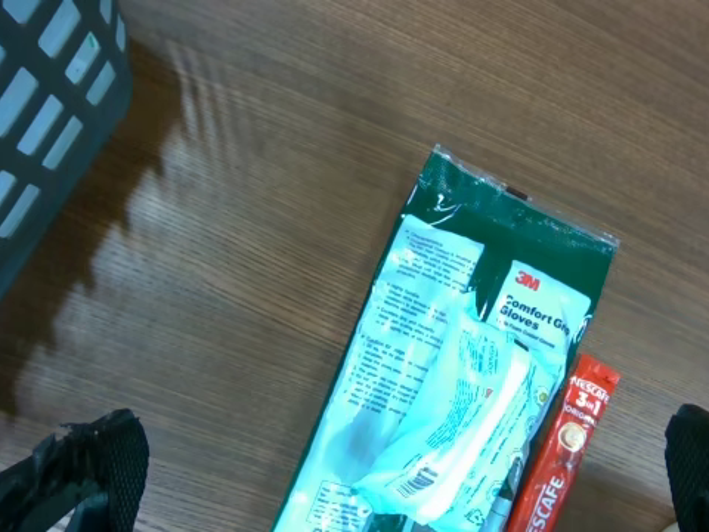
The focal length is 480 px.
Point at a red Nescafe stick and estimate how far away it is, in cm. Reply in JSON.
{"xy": [591, 384], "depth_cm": 30.3}
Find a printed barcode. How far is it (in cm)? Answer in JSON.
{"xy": [424, 479], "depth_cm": 24.0}
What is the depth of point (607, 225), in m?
0.332
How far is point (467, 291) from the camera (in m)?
0.287
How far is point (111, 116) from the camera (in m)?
0.261
